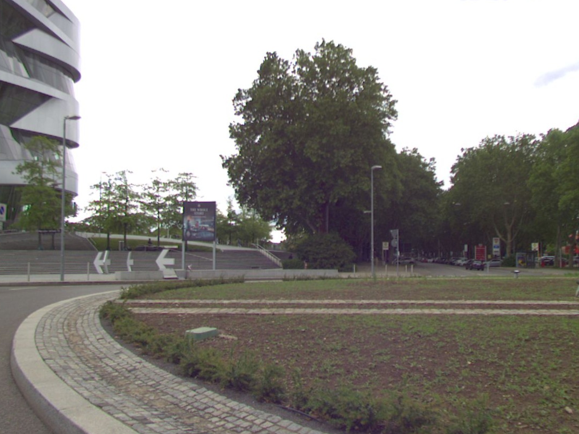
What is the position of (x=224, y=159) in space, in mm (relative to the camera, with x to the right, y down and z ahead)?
(-6861, -5927, 56401)

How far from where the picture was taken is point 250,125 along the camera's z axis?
56.2 m

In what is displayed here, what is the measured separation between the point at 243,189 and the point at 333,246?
1175 cm

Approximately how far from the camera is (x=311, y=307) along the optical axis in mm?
10425

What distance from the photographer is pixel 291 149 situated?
56828 mm

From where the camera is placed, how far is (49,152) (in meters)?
60.7

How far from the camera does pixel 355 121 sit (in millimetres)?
53782

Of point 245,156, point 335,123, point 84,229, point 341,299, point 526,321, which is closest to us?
point 526,321

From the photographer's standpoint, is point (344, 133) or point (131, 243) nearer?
point (344, 133)

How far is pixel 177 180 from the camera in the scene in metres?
73.2

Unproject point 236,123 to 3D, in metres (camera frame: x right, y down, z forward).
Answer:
(-5.51, -9.52, 55.77)

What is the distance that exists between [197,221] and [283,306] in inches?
1553

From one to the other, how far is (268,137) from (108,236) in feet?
93.7

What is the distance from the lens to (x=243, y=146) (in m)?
53.0

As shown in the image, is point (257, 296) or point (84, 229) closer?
point (257, 296)

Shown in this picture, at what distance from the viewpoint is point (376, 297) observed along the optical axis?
12253 millimetres

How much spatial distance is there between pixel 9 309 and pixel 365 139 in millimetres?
41258

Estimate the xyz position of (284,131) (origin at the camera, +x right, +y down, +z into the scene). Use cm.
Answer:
(-50, -793, 5073)

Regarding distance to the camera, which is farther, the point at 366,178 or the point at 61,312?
the point at 366,178

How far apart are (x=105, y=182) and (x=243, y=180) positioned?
25.9 m

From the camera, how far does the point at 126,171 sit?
2554 inches

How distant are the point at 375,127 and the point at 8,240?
164 feet

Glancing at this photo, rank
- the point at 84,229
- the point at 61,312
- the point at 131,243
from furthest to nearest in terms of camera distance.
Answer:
the point at 131,243 > the point at 84,229 > the point at 61,312
